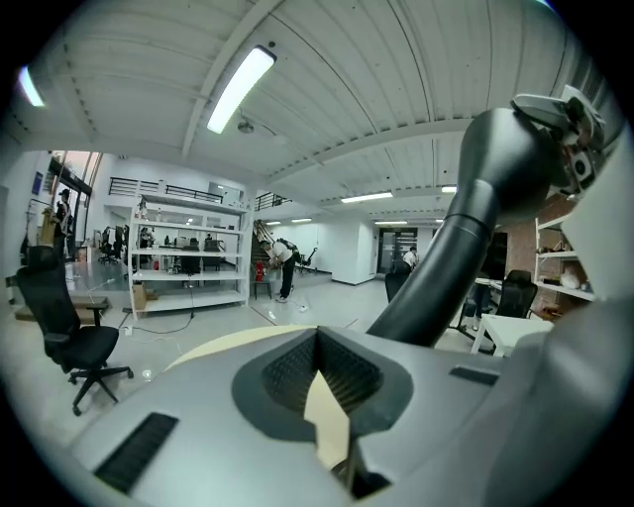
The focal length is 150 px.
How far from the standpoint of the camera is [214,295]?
2.58m

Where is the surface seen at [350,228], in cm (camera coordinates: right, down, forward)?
(122.6, -94.2, 538.7)

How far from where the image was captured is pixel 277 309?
9.202ft

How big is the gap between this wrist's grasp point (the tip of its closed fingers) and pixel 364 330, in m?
2.61

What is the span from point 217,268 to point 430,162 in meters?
5.12

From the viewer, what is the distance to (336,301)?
3.66 metres

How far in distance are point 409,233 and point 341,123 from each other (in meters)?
4.68

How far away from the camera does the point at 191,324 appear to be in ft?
5.64

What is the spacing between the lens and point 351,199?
11.166 ft

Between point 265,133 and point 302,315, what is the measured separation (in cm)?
311.7

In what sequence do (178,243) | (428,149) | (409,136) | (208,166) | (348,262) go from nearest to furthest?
(409,136)
(428,149)
(208,166)
(178,243)
(348,262)

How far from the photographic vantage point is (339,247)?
224.44 inches

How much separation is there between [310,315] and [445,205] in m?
5.15

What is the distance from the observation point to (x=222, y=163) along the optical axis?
2.62m

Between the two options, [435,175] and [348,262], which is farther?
[348,262]

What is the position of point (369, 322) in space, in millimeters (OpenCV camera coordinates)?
(972, 1280, 2567)

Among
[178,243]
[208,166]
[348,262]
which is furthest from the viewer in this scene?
[348,262]

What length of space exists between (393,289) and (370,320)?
4.892 feet

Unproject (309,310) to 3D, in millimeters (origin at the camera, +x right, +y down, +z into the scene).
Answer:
(-148, 1163, 2953)

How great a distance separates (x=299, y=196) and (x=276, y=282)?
2.64 metres

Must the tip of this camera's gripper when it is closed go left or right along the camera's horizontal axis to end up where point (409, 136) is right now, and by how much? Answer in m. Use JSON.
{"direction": "right", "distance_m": 1.198}

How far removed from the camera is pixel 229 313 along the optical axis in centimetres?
231.9

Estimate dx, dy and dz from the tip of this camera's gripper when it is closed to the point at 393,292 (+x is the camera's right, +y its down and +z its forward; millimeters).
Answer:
(824, 368, 1381)

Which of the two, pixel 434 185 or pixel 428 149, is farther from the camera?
pixel 434 185

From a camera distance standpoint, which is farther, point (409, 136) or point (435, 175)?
point (435, 175)

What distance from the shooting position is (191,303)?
6.726 feet

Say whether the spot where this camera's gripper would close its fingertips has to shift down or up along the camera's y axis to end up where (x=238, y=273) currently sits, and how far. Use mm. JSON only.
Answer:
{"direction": "down", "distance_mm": 375}
